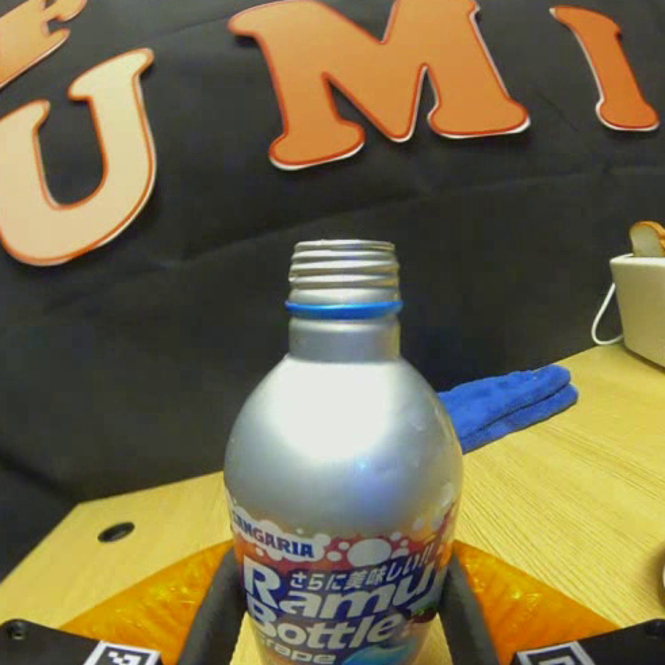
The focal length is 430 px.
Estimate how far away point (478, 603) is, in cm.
9.6
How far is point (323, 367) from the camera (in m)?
0.099
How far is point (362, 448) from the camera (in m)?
0.089
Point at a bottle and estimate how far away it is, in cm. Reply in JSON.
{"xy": [340, 458], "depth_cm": 8.8}
